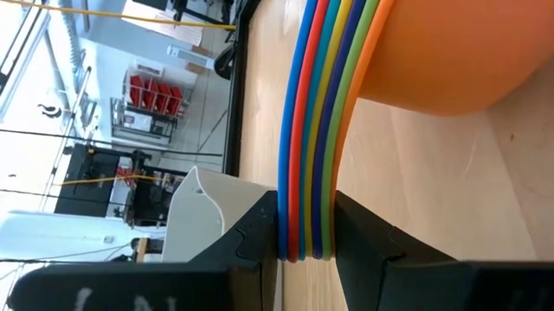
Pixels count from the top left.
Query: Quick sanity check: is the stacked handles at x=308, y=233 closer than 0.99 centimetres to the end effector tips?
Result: no
